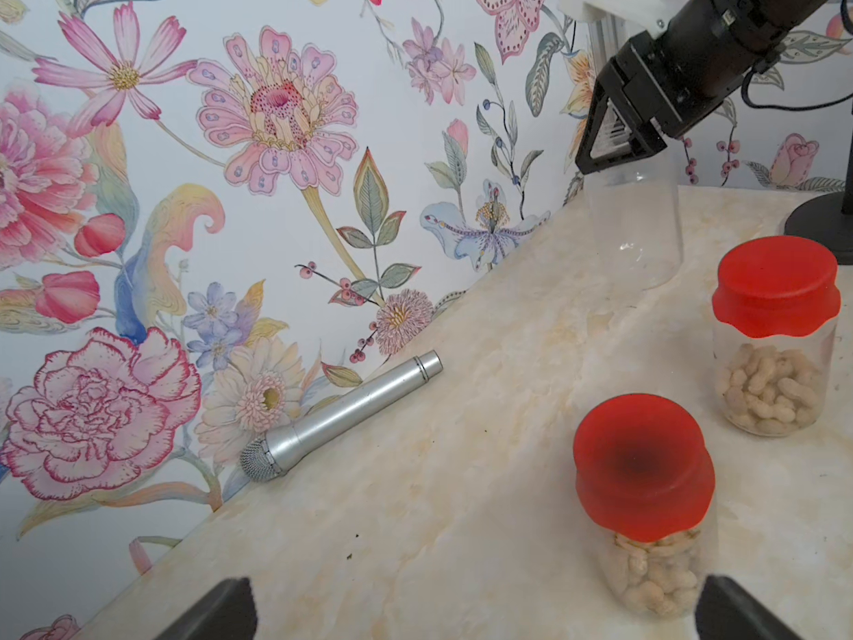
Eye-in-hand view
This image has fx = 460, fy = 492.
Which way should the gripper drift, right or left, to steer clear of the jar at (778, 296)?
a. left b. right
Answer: a. left
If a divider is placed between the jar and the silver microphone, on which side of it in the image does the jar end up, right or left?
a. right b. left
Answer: a. right
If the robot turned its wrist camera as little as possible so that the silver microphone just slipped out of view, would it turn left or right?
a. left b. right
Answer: b. right
